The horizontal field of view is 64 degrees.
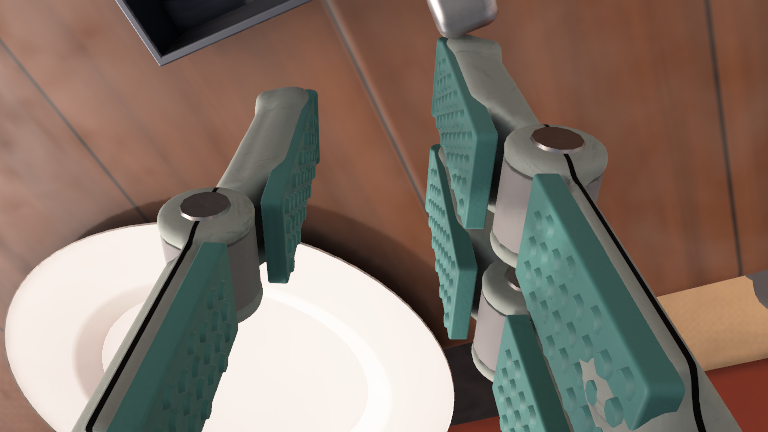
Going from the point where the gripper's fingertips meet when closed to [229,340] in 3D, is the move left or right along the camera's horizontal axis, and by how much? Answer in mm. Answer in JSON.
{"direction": "left", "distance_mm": 21}

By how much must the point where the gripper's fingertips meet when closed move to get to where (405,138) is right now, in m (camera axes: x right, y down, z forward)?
(0.013, -0.028, 0.179)

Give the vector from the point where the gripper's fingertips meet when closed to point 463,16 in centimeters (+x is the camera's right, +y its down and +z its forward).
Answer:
(1.8, -2.9, -0.8)

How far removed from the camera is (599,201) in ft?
1.07

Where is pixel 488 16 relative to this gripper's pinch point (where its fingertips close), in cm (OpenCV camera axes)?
(2.3, -2.9, -0.8)

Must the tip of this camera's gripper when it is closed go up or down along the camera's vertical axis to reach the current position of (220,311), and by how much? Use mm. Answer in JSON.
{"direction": "down", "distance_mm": 25}

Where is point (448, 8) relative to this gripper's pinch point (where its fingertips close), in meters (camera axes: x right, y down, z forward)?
(0.015, -0.030, -0.008)

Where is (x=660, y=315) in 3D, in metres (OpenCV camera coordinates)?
(0.027, 0.010, 0.061)

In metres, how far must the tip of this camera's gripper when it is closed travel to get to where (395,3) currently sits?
0.16

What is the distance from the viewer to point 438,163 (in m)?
0.14

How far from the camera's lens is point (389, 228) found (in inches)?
13.53

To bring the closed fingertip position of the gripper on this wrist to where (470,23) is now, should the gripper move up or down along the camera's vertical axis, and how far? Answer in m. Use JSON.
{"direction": "up", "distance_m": 0.028}

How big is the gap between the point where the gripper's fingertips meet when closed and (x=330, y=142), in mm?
186

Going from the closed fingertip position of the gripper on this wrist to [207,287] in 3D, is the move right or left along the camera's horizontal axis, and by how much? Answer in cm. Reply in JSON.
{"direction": "left", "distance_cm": 2.2}

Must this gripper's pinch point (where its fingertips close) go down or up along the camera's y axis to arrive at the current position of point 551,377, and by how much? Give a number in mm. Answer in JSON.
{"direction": "down", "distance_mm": 34}

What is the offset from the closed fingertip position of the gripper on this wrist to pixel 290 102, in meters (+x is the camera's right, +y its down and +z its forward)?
(-0.018, -0.013, 0.000)

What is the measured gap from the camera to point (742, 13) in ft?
0.86
